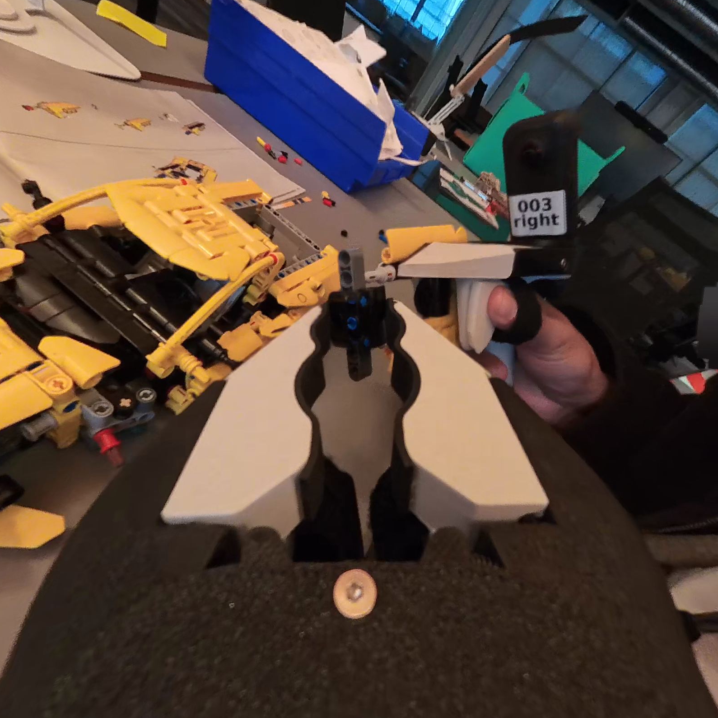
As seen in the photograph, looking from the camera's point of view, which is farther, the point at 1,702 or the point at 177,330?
the point at 177,330

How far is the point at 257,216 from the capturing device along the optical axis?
0.887 ft

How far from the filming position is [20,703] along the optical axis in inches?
1.82

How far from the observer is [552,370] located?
0.795 feet

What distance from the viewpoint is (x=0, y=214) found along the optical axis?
6.76 inches

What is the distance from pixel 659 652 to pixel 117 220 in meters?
0.24

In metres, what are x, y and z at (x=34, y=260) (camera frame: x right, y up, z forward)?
(-0.131, 0.040, 0.147)

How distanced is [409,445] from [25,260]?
170 mm

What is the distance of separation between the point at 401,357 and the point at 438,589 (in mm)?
62

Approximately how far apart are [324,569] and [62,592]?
0.04 m

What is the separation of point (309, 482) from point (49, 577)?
0.04 meters

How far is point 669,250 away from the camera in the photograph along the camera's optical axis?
1.02 meters

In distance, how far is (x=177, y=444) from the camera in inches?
3.03

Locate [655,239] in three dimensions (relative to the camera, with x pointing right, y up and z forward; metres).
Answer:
(0.888, 0.361, 1.058)

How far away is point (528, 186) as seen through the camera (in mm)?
245

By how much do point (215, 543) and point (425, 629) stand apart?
0.113 ft

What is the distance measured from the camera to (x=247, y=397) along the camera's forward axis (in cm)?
8.8

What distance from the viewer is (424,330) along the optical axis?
0.11m

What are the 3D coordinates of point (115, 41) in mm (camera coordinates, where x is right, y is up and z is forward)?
(-289, 379, 417)
